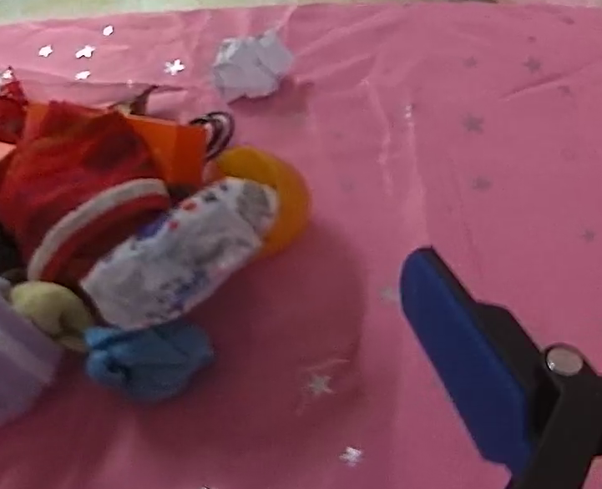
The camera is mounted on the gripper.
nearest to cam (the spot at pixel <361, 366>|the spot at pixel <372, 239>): spot at pixel <361, 366>
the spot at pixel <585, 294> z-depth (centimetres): 18.3
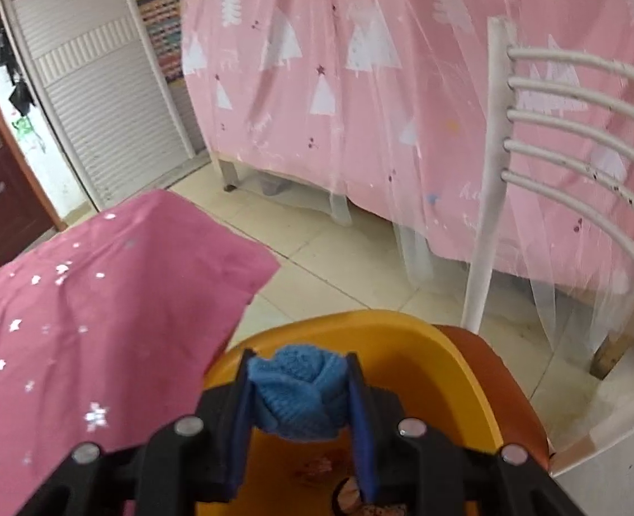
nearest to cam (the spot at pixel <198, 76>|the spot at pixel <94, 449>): spot at pixel <94, 449>
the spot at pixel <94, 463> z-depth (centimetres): 5.5
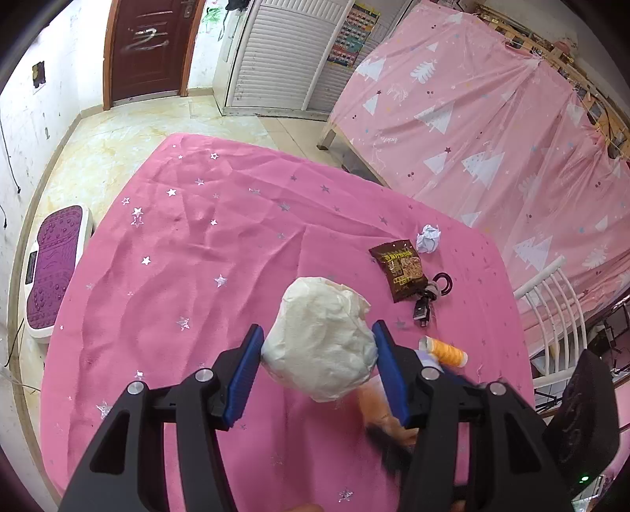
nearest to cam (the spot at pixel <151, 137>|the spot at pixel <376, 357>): spot at pixel <376, 357>
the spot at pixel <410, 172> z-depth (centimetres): 123.8
